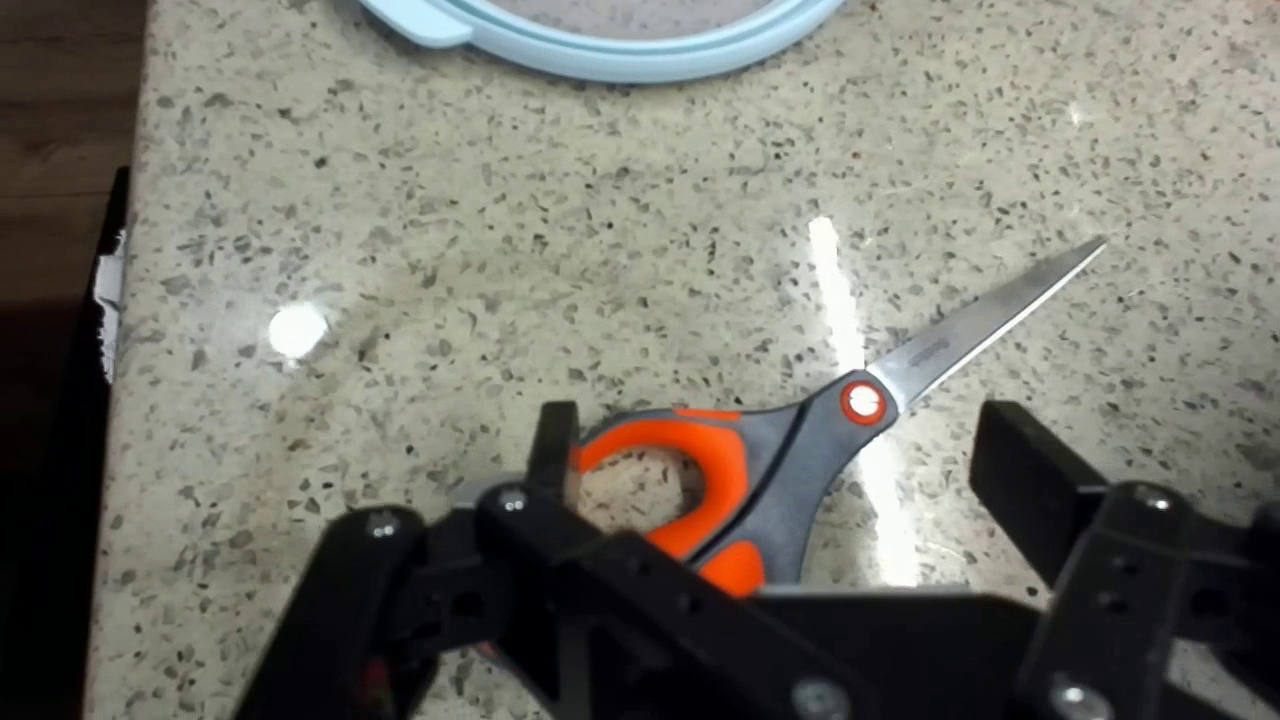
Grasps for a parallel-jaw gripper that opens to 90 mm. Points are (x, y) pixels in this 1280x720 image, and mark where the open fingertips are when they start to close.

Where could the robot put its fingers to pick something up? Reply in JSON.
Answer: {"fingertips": [[755, 336], [874, 581]]}

